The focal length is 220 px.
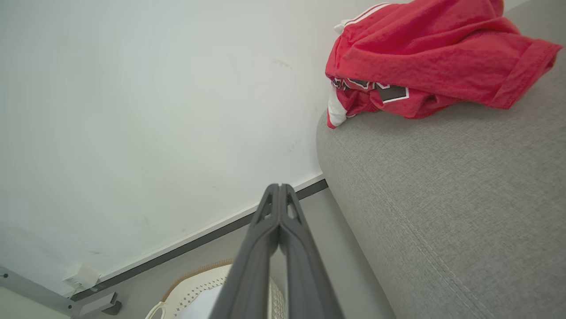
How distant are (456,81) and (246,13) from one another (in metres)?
0.447

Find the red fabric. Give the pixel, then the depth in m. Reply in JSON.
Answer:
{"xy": [424, 58], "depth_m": 0.202}

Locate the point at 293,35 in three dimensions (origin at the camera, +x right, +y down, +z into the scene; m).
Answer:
(0.030, -0.330, 0.496)

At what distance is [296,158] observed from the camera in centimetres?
68.4

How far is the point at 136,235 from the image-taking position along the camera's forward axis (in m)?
0.768

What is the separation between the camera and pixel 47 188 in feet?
2.039

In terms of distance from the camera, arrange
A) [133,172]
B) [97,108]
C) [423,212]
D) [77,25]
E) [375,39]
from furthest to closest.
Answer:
[133,172]
[97,108]
[77,25]
[375,39]
[423,212]

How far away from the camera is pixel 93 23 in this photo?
0.432 meters

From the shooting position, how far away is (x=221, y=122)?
58.7 centimetres

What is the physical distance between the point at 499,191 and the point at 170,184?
731 millimetres

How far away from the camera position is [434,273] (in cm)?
17.8

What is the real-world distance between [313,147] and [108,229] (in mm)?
761

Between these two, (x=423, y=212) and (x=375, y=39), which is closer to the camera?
(x=423, y=212)

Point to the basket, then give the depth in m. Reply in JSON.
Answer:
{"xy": [194, 288], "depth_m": 0.554}

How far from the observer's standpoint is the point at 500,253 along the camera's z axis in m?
0.148

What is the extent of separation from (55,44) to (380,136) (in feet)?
2.270

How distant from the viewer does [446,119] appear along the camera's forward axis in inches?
9.36

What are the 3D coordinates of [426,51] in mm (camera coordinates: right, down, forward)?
(152, -131, 216)

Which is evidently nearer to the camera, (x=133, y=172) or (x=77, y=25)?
(x=77, y=25)
